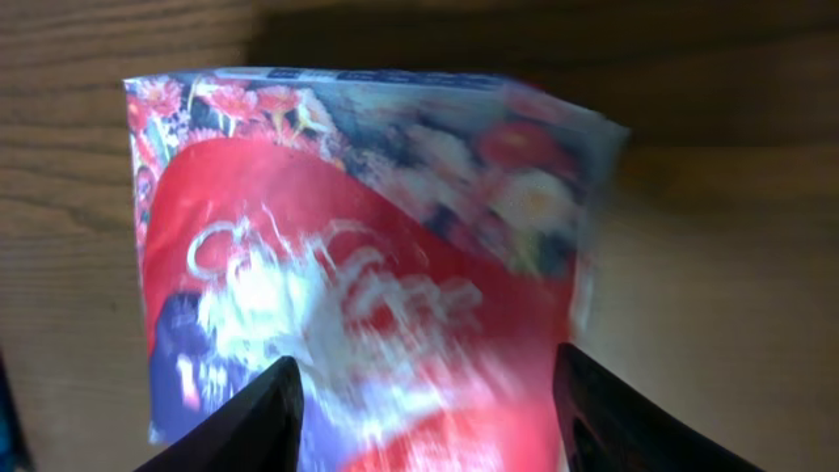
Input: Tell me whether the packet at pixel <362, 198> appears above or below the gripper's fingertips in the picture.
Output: Above.
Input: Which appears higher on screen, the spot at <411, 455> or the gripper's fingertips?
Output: The gripper's fingertips.
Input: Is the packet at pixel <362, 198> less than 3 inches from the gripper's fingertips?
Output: Yes.
